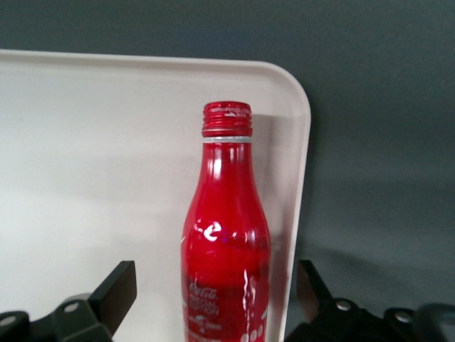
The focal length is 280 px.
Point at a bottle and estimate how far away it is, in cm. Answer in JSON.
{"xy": [225, 256], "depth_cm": 14.6}
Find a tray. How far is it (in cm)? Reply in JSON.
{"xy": [102, 139], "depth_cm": 21.1}
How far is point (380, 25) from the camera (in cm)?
17.5
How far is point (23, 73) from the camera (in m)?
0.218
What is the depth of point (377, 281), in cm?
18.8
